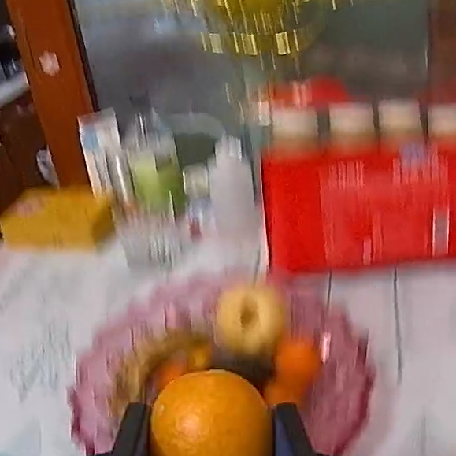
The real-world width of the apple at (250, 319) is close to 70 millimeters.
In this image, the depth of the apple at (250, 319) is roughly 464 millimeters.
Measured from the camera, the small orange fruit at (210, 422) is 105 millimeters away.
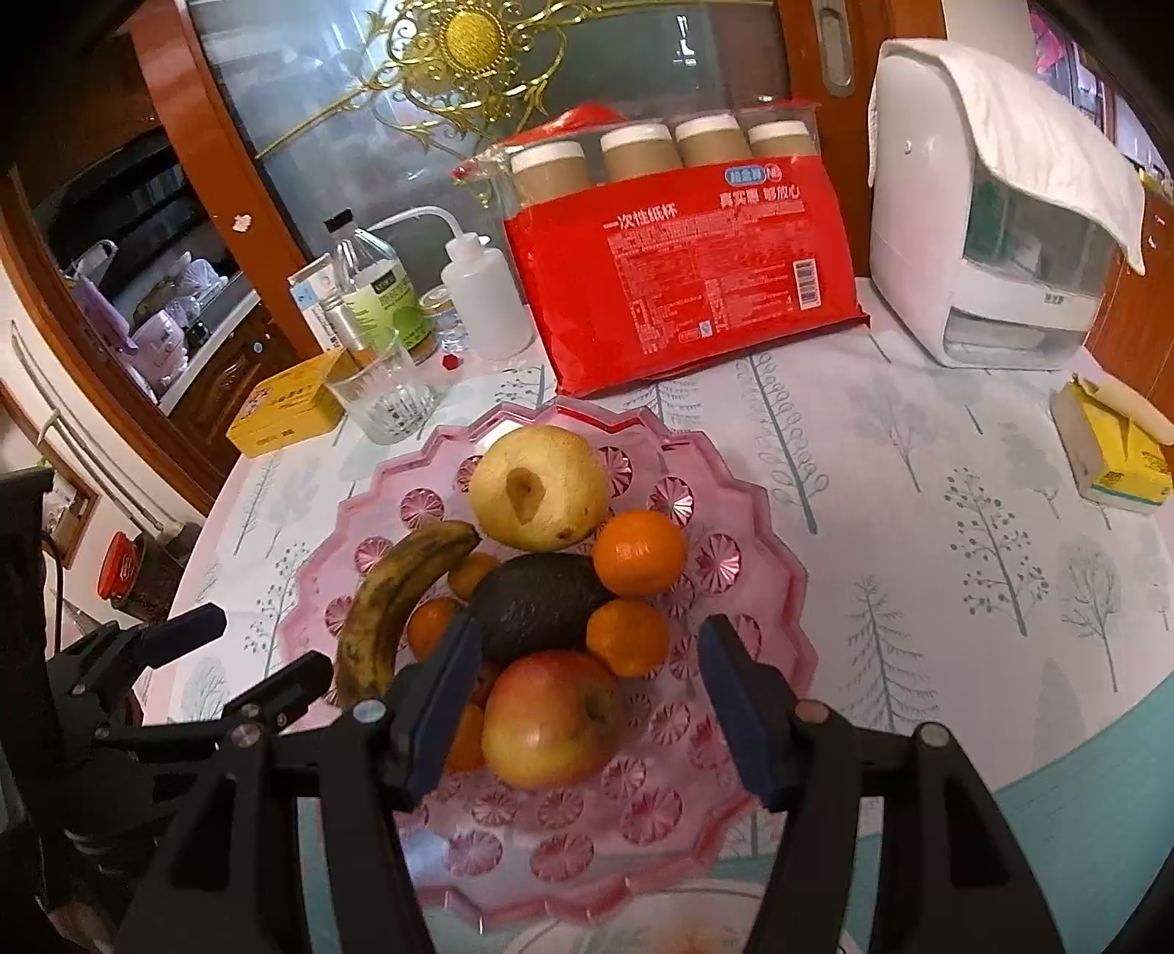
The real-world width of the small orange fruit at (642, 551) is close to 45 millimeters.
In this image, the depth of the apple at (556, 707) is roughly 166 millimeters.
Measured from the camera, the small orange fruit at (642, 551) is 205 millimeters away.
